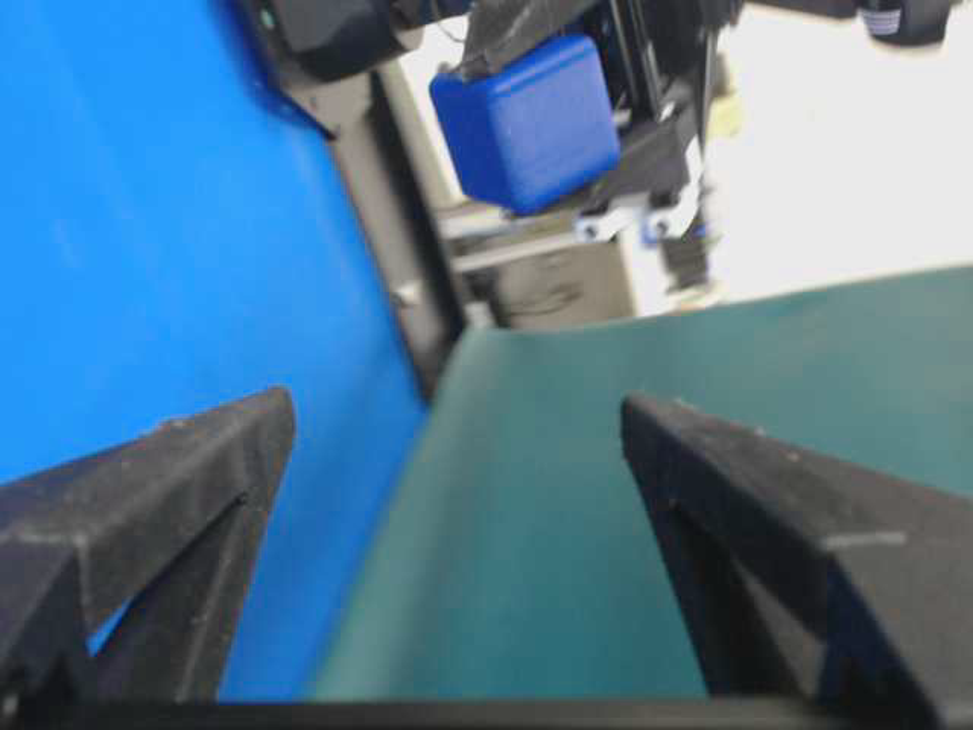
(1) How wide is the blue block near (528, 130), for grasping purposes? Measure in centimeters. Reply in plain English.
Solution: Best guess: 5.0 centimetres.
(2) How far off is the blue block near (528, 130) from whoever took this picture? Measure in centimeters. Reply in plain English.
Solution: I'd estimate 28.0 centimetres.
